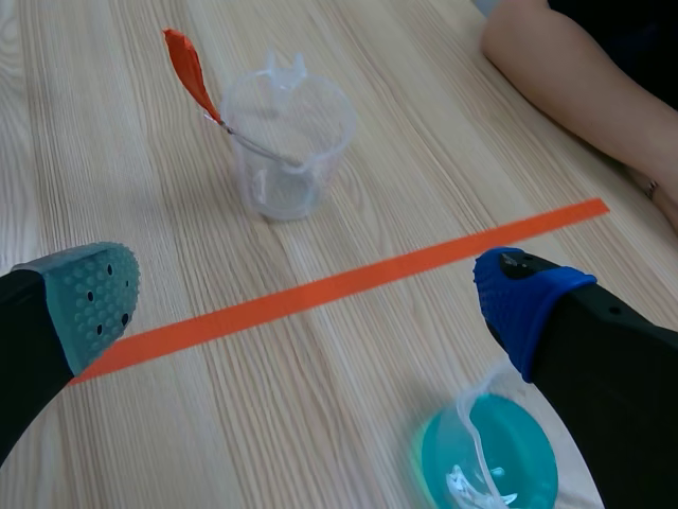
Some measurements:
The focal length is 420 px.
From the camera, how far is the spot at column 388, row 299?
A) 92.0 centimetres
B) 55.2 centimetres
C) 33.2 centimetres
D) 153.1 centimetres
Answer:
C
what is distance between the spot at column 54, row 405 and the spot at column 333, row 241
A) 13.2 centimetres
B) 22.2 centimetres
Answer:
B
Compare the depth of the spot at column 77, row 144 and the spot at column 54, row 405; which is closer to the camera?
A) the spot at column 54, row 405
B) the spot at column 77, row 144
Answer:
A
what's the real distance the spot at column 220, row 93 to the spot at column 77, row 144
A) 13.9 centimetres
B) 7.3 centimetres
C) 26.3 centimetres
D) 3.9 centimetres
Answer:
A
For this image, determine the depth of the spot at column 333, row 241.
A) 35.0 centimetres
B) 17.1 centimetres
C) 8.3 centimetres
Answer:
A
camera to the spot at column 220, row 93 distance pls
A) 41.4 centimetres
B) 19.4 centimetres
Answer:
A
